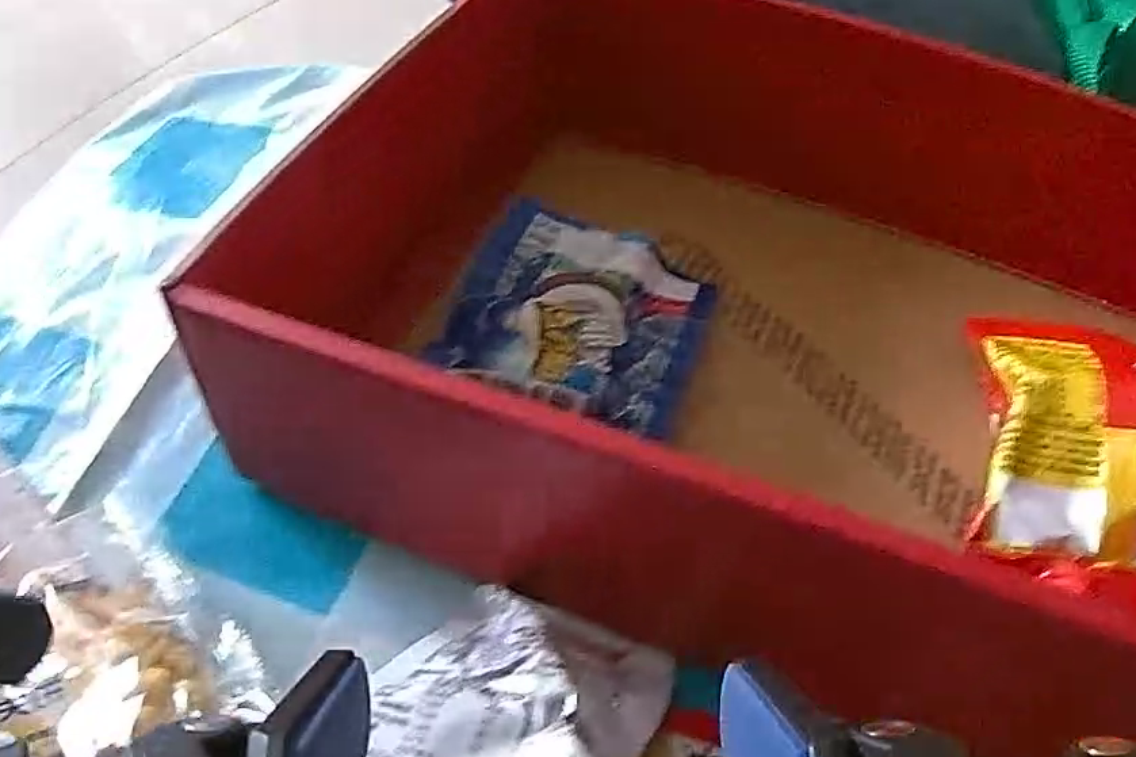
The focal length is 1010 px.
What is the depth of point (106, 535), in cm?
24.1
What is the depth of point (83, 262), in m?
0.304
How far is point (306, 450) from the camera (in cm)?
22.4
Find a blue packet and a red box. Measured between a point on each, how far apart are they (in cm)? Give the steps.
Blue packet: at (568, 312), depth ~ 27.2 cm
Red box: at (1018, 171), depth ~ 28.2 cm
Difference in the image plane ~ 15.1 cm
Depth difference = 28.2 - 27.2 = 1.0 cm
Straight-line distance = sqrt(difference in the image plane**2 + depth difference**2) = sqrt(15.1**2 + 1.0**2) = 15.1 cm
